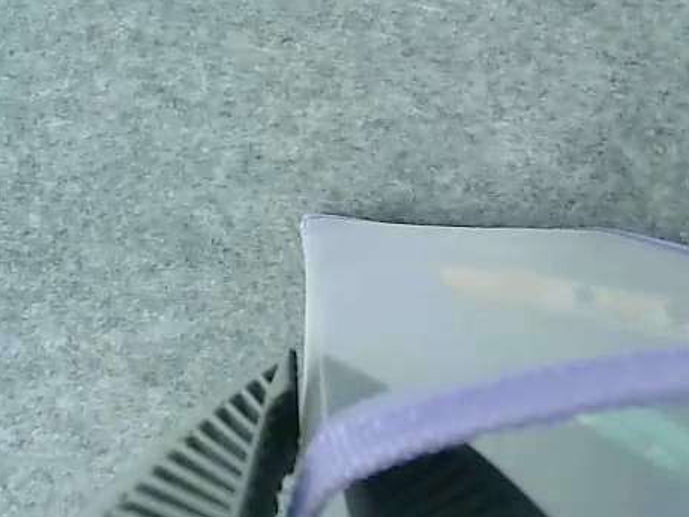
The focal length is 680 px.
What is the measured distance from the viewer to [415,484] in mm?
96

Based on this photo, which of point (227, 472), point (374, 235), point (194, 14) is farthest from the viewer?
point (194, 14)

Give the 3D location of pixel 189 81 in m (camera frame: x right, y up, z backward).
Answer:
(-0.072, 0.082, -0.316)

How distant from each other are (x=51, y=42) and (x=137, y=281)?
0.12 meters

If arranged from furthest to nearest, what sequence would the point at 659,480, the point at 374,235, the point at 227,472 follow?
the point at 374,235 > the point at 659,480 > the point at 227,472

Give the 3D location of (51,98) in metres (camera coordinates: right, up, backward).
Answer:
(-0.136, 0.074, -0.318)

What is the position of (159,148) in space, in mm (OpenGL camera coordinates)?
(-84, 50, -310)

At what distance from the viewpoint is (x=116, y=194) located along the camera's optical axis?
0.31m

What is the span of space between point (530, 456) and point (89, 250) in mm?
204

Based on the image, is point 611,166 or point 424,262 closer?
point 424,262

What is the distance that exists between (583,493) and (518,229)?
10.8 centimetres

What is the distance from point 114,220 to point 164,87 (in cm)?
6.6

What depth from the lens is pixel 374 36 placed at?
0.32 meters

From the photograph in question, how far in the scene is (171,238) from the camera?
0.30m

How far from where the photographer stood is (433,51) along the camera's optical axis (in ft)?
1.02

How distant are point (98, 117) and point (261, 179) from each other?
0.08 meters

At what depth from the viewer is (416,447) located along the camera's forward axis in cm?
9.7

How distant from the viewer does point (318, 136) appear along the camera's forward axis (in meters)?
0.31

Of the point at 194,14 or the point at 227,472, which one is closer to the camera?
the point at 227,472

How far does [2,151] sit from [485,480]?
29.2cm

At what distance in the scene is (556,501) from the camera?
0.804ft

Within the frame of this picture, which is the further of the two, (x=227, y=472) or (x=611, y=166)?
(x=611, y=166)

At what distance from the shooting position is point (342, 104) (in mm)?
309
